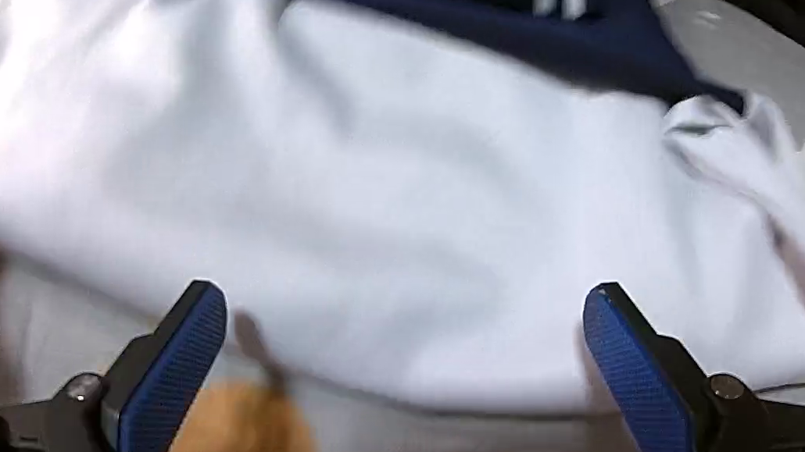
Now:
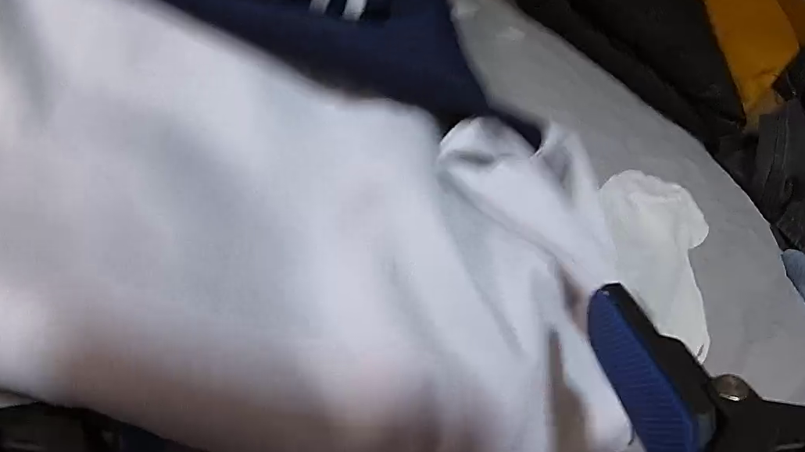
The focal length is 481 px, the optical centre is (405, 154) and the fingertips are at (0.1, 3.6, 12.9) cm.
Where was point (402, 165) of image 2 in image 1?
[636, 143]
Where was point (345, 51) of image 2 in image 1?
[575, 50]
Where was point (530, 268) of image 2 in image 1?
[745, 221]
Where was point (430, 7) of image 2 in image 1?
[634, 1]
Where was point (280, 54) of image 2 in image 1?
[525, 58]
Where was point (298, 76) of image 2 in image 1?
[546, 76]
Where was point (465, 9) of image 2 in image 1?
out of view
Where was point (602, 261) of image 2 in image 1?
out of view
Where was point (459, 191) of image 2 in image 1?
[684, 157]
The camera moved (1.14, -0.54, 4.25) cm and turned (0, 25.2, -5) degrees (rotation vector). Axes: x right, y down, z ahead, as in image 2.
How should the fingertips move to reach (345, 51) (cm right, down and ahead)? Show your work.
Match in image 1: (575, 50)
Lens distortion: too large to triangulate
Estimated depth ≈ 16.6 cm
Right of the camera = (x - centre x) * depth / focal length = (345 - 405) * 16.6 / 481 = -2.1 cm
Down from the camera = (y - centre y) * depth / focal length = (51 - 154) * 16.6 / 481 = -3.6 cm
Offset = (right, down, depth) - fingertips = (-2.1, -3.6, 16.6) - (0.1, 3.6, 12.9) = (-2.2, -7.2, 3.7) cm
Between the fingers? no
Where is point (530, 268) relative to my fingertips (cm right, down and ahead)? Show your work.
Match in image 1: (745, 221)
Lens distortion: too large to triangulate
Estimated depth ≈ 14.1 cm
Right of the camera ≈ 3.8 cm
Down from the camera ≈ 3.5 cm
Offset = (right, down, depth) - fingertips = (3.8, 3.5, 14.1) - (0.1, 3.6, 12.9) = (3.7, -0.1, 1.2) cm
Between the fingers? maybe
